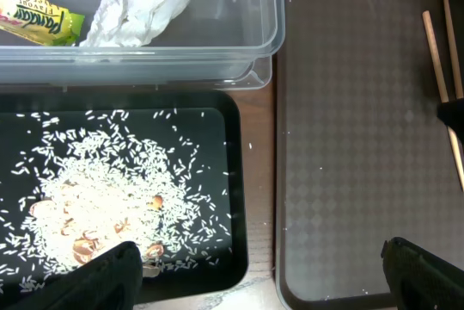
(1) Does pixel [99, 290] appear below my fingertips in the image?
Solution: Yes.
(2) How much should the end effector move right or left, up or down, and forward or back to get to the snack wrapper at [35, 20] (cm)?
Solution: 20 cm left, 7 cm up and 20 cm forward in the hand's frame.
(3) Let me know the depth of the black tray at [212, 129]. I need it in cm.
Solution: I'd say 29 cm.
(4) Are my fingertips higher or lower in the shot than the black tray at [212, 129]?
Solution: The fingertips are lower in the shot.
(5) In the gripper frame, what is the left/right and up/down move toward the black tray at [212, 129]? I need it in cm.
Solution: To line the gripper up with the black tray at [212, 129] in its own frame, it should move 5 cm left and 3 cm down.
